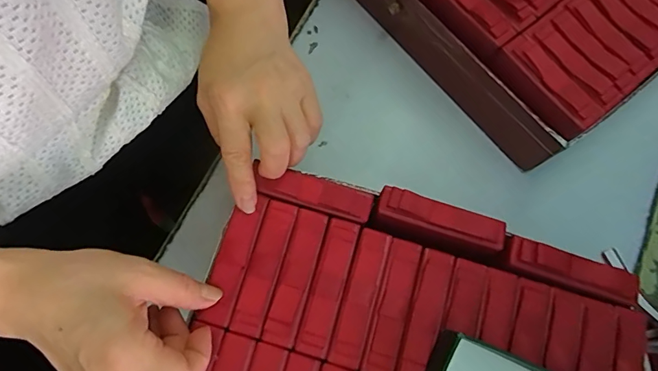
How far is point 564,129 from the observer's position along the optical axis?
0.333 m

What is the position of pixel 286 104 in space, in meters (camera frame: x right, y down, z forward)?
(-0.028, -0.052, 0.277)

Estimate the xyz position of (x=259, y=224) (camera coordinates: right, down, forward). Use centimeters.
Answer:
(-4.8, 2.7, 29.1)

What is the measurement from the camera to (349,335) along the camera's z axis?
272mm

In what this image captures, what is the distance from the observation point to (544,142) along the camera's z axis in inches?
14.01

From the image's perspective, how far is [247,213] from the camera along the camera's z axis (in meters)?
0.291

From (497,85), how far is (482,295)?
18.1 cm

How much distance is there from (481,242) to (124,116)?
0.259m

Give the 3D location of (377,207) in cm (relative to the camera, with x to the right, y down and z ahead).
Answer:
(3.4, 1.5, 29.9)

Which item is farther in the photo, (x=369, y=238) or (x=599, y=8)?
(x=599, y=8)

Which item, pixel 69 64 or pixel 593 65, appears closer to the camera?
pixel 69 64

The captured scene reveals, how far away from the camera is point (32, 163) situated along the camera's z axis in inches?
10.35

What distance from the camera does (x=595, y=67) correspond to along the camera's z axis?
329 millimetres

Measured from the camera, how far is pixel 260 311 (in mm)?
276

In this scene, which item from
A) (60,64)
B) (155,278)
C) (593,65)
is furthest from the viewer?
(593,65)

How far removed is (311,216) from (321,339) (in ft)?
0.266

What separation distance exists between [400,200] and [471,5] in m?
0.177

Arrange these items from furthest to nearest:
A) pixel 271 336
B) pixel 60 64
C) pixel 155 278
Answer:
1. pixel 271 336
2. pixel 155 278
3. pixel 60 64

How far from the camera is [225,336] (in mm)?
273

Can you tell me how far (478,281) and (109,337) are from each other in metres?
0.223

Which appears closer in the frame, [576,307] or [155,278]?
[155,278]

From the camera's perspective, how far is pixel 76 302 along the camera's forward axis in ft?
0.722

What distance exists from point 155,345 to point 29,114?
0.132 m
